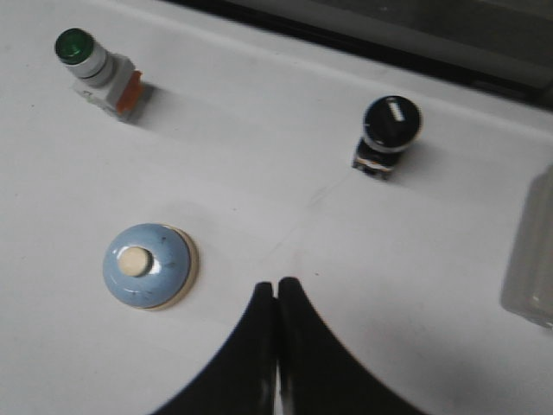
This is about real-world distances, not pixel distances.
Say how far pixel column 143, row 349 is from pixel column 409, row 56. Tell me briefly. I get 0.296 m.
Which is closest to the camera between pixel column 221, row 365 and pixel column 81, row 271? Tell me briefly. Pixel column 221, row 365 is in front.
Is pixel column 409, row 56 at less than 0.8 m from the camera? yes
Check whether pixel column 475, row 193 lies at a greater depth than pixel column 545, row 211. yes
what depth is pixel column 143, row 349 at
Tell me briefly. The depth is 0.302 m.
What's the length of the vector from pixel column 545, row 211 to pixel column 221, row 365? Tell me briefly. I get 0.258 m.
Tell me how far into the scene pixel column 263, row 278 sits, measured from the camera. Tell me briefly. Roughly 0.308 m.
